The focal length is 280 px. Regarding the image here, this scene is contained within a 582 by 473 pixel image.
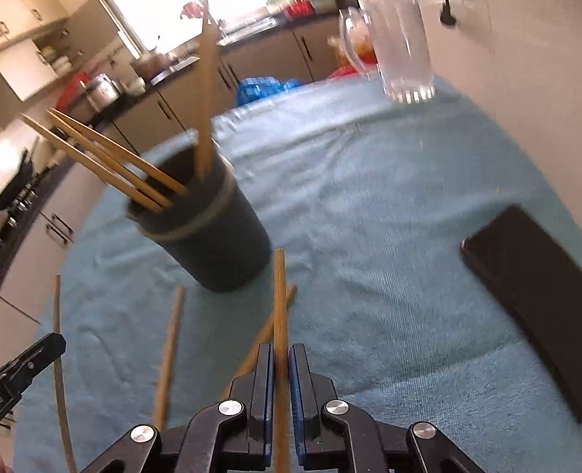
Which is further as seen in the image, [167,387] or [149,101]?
[149,101]

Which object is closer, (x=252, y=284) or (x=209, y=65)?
(x=209, y=65)

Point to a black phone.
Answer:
(549, 310)

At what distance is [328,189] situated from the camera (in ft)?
0.886

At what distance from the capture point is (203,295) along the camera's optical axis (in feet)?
0.778

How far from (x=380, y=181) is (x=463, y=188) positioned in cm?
8.0

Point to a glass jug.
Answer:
[402,52]

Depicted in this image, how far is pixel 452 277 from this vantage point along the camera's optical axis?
17.3cm

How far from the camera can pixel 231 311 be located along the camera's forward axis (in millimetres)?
215

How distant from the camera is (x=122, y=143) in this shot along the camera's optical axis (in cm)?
138.2

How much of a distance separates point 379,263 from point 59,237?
48.27 inches

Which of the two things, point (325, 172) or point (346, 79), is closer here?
point (325, 172)

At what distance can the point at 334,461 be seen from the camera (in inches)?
2.30

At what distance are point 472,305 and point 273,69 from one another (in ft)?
4.510

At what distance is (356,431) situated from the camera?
61 millimetres

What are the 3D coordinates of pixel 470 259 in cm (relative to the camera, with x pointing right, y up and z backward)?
(12.7, -1.2, -17.0)

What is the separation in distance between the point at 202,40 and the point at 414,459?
0.223 meters

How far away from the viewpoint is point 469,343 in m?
0.140

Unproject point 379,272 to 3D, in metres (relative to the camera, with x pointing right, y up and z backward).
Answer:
(0.063, -0.024, -0.195)

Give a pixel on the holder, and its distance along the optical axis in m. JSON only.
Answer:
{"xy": [213, 241], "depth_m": 0.188}
